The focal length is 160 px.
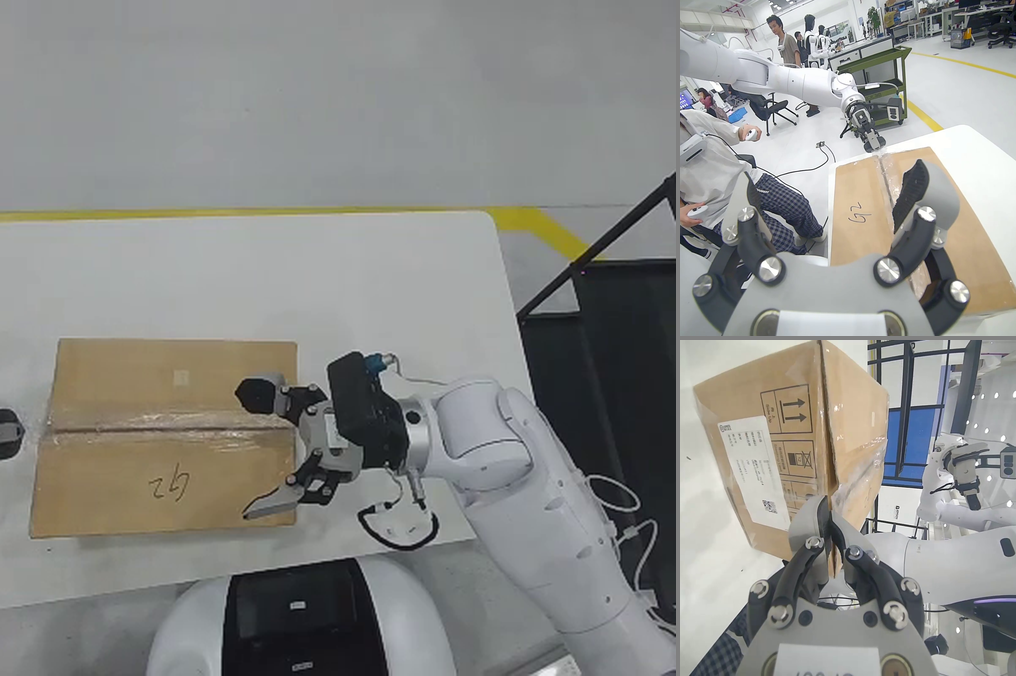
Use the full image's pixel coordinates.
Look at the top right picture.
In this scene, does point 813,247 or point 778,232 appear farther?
point 813,247

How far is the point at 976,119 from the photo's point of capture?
5.031ft

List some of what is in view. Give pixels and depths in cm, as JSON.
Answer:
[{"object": "green cart", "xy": [903, 87], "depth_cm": 146.2}, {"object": "box", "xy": [857, 182], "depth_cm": 37.6}]

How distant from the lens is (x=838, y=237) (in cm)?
29.1

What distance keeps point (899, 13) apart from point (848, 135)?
4.336 metres

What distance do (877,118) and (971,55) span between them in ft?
8.556

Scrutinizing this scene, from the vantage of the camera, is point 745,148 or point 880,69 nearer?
point 880,69

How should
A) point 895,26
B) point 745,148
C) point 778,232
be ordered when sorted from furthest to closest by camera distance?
point 895,26 > point 745,148 > point 778,232

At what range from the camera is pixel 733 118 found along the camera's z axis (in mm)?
3590

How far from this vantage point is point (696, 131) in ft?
1.989

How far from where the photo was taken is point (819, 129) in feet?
7.668

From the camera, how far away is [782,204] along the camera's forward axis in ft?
2.612

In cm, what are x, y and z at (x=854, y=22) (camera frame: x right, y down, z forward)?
(21.4, -459.9, 455.3)

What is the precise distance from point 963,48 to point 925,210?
4410mm

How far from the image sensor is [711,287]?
0.051 meters

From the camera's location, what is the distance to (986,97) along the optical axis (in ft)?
5.683

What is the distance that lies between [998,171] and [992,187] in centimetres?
6.6

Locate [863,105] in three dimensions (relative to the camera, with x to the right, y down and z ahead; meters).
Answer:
(0.044, -0.189, 0.467)
